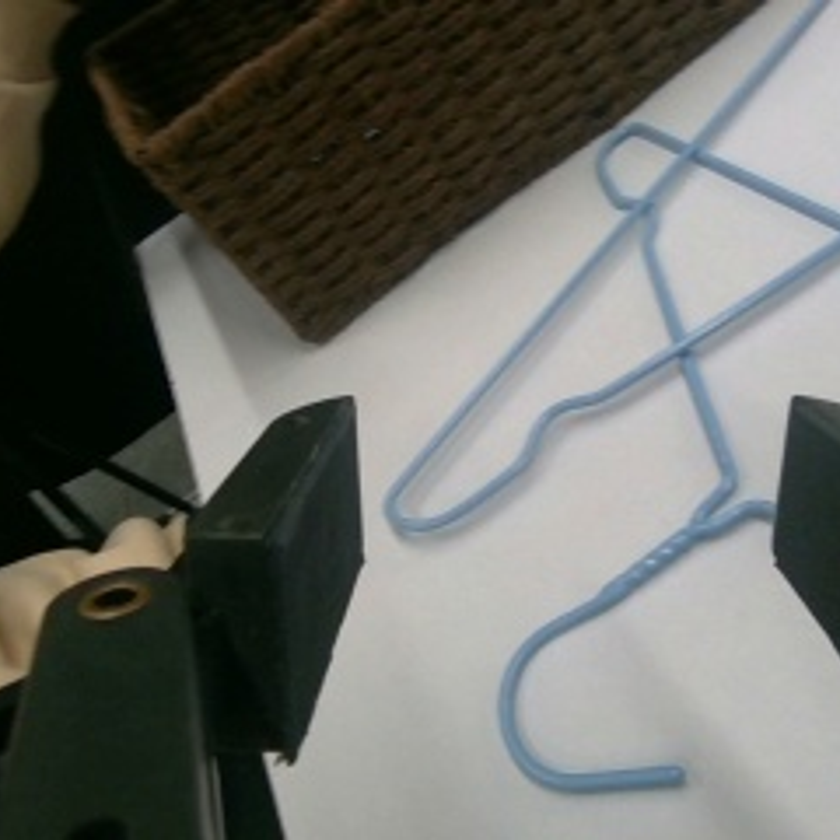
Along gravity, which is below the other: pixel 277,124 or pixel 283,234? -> pixel 283,234
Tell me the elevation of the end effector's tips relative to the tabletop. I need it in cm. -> 12.1 centimeters
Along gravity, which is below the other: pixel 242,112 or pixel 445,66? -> pixel 445,66
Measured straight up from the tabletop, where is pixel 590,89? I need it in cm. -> 2.2 centimeters
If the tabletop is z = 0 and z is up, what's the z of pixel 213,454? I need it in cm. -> 0.0 centimeters
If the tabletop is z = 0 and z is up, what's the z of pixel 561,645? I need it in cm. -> 0.0 centimeters
